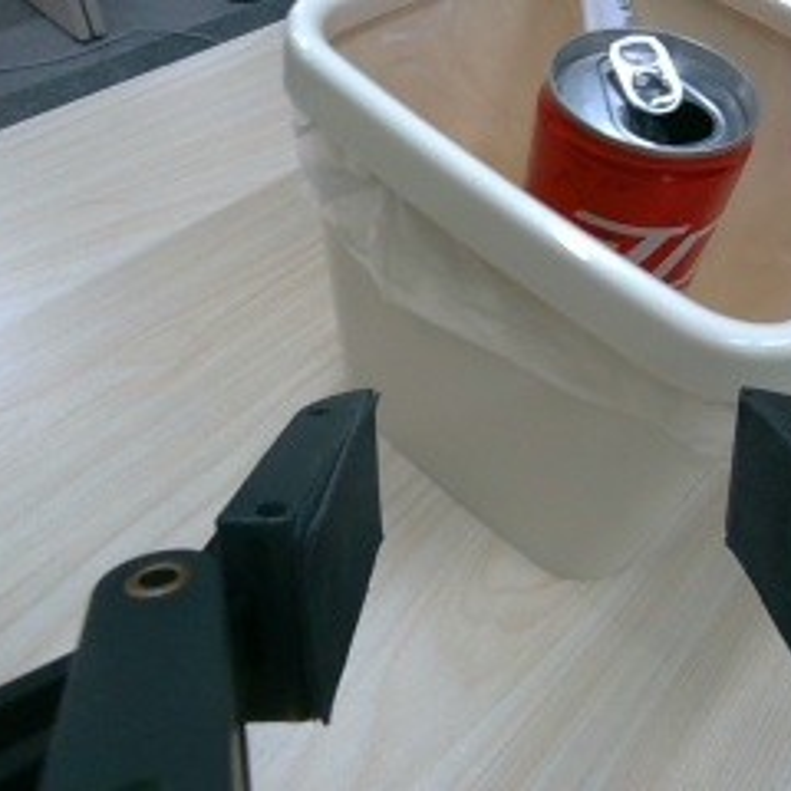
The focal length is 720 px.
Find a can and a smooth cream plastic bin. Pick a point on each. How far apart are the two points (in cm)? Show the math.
Can: at (647, 103), depth ≈ 17.8 cm
Smooth cream plastic bin: at (558, 370), depth ≈ 17.5 cm
Gap across the image ≈ 7.0 cm
Depth gap = 17.8 − 17.5 = 0.3 cm
Straight-line distance = √(gap across the image² + depth gap²) = √(7.0² + 0.3²) = 7.0 cm
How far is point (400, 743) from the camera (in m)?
0.23
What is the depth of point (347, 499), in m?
0.08
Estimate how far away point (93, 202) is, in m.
0.34
